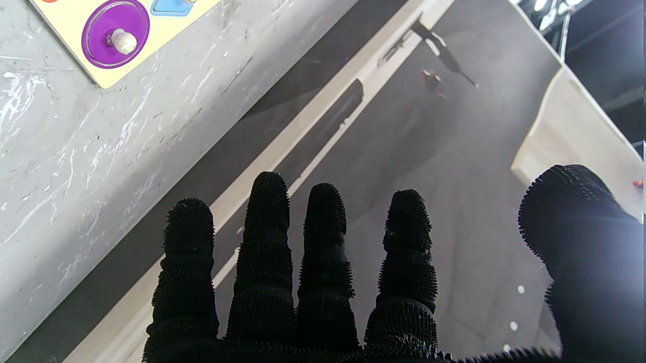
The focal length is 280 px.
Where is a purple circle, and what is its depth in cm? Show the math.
Pixel: (115, 32)
Opposite edges: (82, 34), (148, 34)
Span in pixels = 148 - 82 = 66 px
True span ≈ 4.4 cm
Distance from the camera = focal length · true span / span in pixels = 280 · 4.4 / 66 = 18.7 cm
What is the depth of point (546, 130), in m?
0.86
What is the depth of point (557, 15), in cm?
312.7
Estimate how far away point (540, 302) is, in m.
0.71
